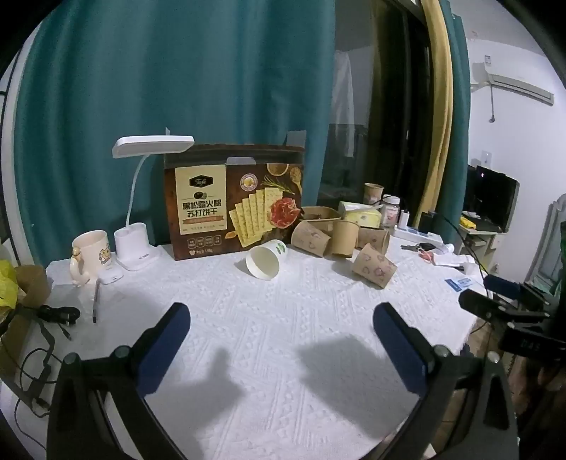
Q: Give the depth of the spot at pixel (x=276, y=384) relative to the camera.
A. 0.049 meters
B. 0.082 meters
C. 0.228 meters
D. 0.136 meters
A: C.
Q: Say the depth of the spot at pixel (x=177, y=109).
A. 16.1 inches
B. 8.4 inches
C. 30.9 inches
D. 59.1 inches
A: A.
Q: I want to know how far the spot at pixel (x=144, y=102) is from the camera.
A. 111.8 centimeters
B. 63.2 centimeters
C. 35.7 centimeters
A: C.
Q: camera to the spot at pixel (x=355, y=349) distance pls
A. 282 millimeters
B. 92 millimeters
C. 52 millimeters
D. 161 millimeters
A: A.
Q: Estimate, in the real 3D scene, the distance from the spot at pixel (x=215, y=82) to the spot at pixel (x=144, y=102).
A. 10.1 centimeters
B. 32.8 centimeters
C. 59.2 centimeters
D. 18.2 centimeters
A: D.
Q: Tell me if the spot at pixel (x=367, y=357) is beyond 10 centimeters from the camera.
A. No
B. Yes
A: B.
